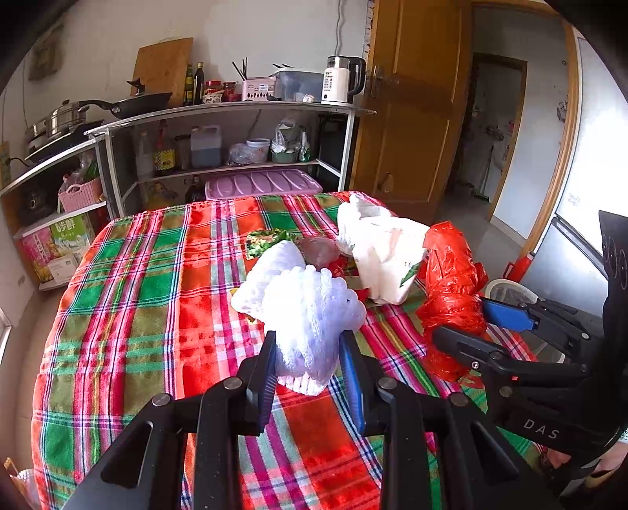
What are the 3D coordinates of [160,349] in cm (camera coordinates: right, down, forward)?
(-14.0, 7.0, 18.5)

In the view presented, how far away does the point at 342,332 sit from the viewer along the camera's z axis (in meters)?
0.114

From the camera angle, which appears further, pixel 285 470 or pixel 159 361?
pixel 159 361

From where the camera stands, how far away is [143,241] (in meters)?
0.320

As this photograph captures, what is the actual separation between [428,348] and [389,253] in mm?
112

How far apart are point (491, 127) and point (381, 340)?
397.7 centimetres

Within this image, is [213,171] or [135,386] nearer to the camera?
[135,386]

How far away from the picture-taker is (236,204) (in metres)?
0.414

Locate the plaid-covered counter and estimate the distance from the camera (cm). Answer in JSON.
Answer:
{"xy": [134, 282], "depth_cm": 24.7}

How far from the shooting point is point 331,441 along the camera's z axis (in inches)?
5.76

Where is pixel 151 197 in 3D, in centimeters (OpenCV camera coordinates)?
(-85.9, -41.4, 104.5)

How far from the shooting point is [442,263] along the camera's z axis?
0.158 m

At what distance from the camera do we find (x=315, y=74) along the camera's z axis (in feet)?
2.794

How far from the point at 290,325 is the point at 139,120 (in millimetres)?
961

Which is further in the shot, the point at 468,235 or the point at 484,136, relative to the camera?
the point at 484,136

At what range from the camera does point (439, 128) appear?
1.135 metres

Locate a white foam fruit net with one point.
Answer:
[310,314]

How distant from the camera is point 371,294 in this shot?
24.8cm

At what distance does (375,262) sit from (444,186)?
65.15 inches
